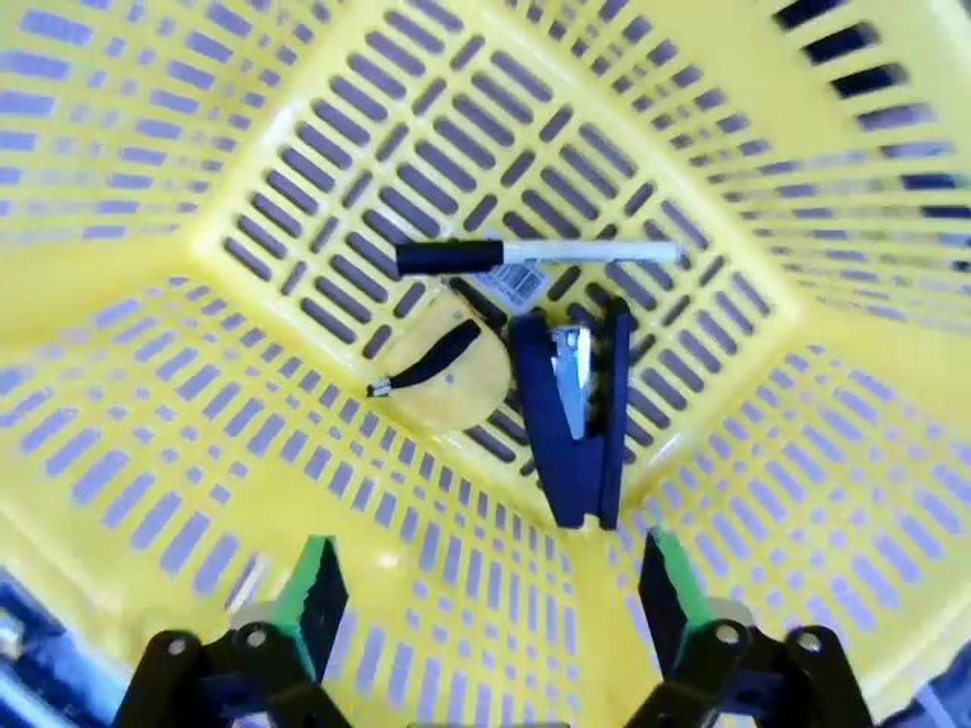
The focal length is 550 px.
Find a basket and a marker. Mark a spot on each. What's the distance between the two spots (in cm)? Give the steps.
Basket: at (220, 167), depth ≈ 22.8 cm
Marker: at (449, 257), depth ≈ 24.4 cm
Difference across the image ≈ 11.8 cm
Depth difference = 24.4 − 22.8 = 1.6 cm
Total distance = √(difference across the image² + depth difference²) = √(11.8² + 1.6²) = 11.9 cm
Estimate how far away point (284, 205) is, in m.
0.25
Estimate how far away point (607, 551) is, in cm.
28.8
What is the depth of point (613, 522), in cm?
28.4
